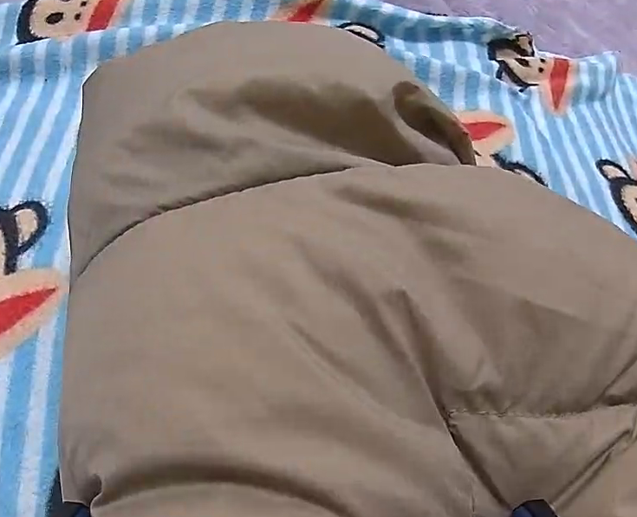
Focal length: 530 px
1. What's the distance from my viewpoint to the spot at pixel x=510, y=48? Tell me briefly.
I'd say 32.3 cm.
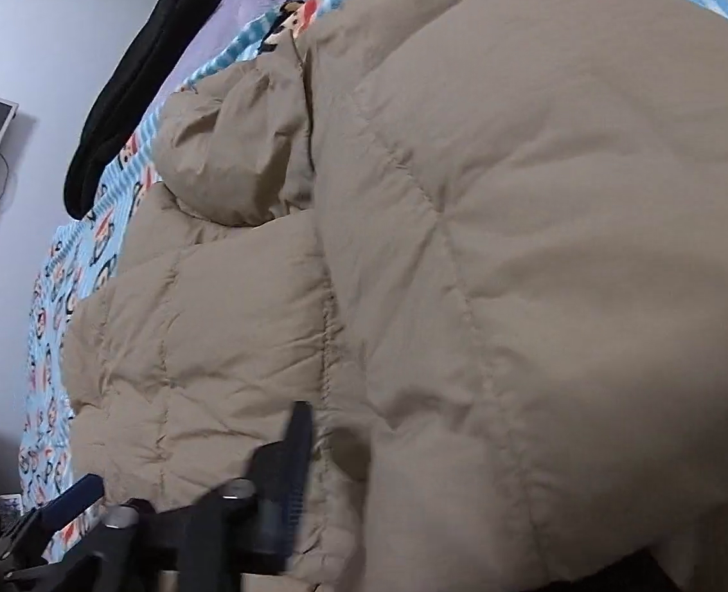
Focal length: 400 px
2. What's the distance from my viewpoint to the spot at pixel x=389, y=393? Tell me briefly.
I'd say 8.7 cm.
